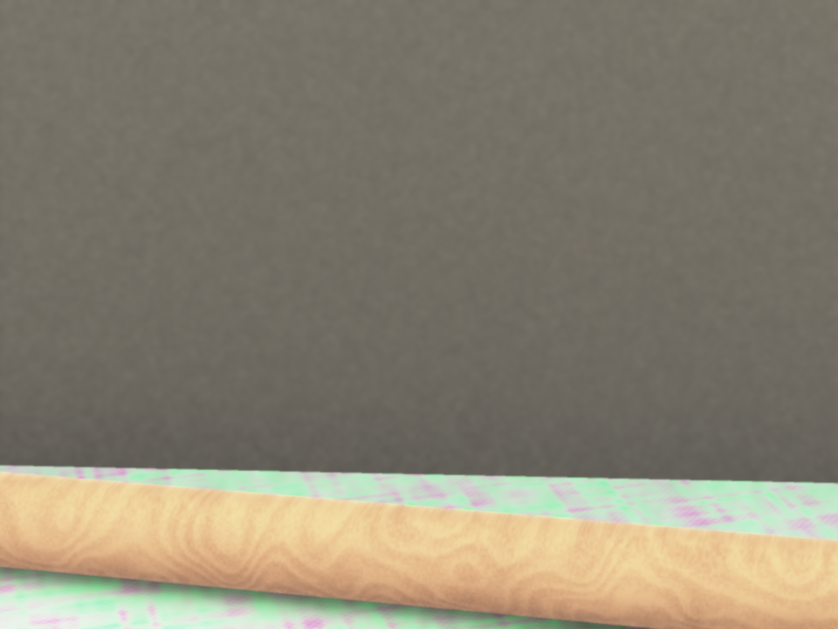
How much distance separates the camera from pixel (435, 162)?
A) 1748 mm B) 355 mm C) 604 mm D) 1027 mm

C)

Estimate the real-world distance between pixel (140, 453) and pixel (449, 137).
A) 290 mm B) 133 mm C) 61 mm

B)

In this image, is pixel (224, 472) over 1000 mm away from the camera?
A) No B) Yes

A)

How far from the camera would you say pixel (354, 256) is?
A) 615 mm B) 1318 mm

A)

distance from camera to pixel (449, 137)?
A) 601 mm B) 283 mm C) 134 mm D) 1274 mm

A)

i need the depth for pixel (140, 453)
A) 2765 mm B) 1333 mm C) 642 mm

C)

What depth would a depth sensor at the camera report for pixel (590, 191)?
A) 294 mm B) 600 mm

B)

